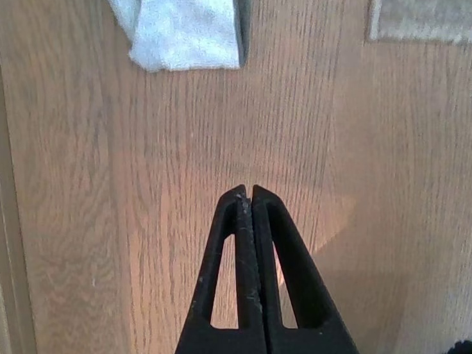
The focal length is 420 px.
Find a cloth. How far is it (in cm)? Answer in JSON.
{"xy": [180, 29], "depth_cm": 40.7}
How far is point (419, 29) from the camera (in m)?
0.428
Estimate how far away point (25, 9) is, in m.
0.440
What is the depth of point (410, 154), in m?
0.482
